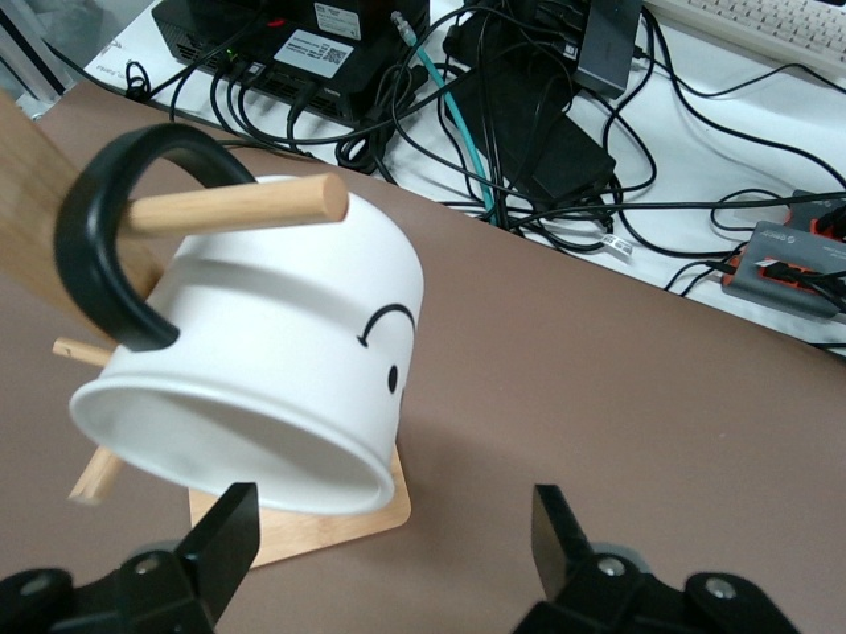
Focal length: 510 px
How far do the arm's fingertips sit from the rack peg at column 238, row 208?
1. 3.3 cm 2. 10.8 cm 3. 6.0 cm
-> 2. 10.8 cm
